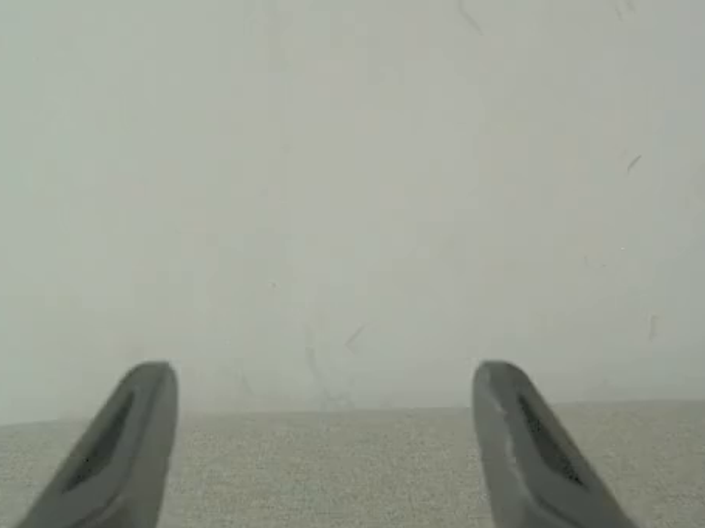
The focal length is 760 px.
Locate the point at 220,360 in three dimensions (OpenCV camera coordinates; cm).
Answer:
(-10.5, 7.7, 59.9)

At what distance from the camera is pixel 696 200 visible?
1.781 feet

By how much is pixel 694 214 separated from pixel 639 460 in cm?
23.6

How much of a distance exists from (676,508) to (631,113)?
28.8 centimetres

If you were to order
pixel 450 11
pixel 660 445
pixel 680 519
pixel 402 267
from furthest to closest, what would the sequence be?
pixel 402 267, pixel 450 11, pixel 660 445, pixel 680 519

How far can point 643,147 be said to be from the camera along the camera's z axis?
532mm

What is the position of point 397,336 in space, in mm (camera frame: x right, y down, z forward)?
(34, 57, 587)

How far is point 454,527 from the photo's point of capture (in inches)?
12.99

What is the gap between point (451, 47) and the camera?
0.510 metres

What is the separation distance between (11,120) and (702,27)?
1.531 feet

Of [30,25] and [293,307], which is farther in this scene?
[293,307]

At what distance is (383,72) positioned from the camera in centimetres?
51.7

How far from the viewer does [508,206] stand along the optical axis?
0.548 meters

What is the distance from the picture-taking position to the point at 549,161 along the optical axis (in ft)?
1.759

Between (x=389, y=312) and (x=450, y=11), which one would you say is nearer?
(x=450, y=11)

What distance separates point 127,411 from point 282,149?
45.5cm

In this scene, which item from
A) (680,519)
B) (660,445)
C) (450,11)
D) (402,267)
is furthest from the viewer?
(402,267)

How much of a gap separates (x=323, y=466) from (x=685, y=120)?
1.128ft

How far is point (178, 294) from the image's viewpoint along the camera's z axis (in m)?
0.578

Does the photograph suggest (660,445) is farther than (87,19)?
No

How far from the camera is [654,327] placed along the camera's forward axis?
578 mm

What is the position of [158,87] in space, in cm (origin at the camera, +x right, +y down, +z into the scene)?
(-13.1, -11.8, 52.2)

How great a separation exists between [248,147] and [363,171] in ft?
0.267
